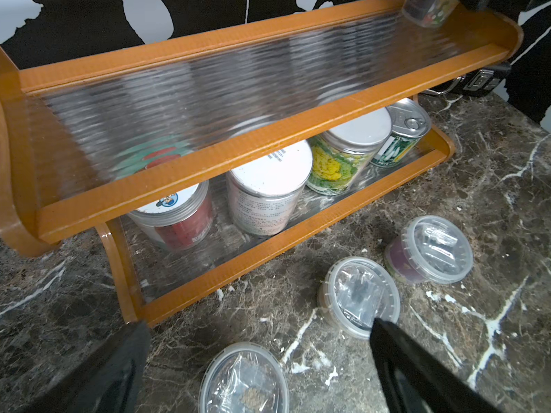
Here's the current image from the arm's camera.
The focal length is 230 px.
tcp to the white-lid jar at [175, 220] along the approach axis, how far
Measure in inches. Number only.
4.5
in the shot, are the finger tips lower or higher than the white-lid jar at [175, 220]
lower
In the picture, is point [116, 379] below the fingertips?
yes
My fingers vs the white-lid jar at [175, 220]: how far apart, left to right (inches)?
left: 3.0
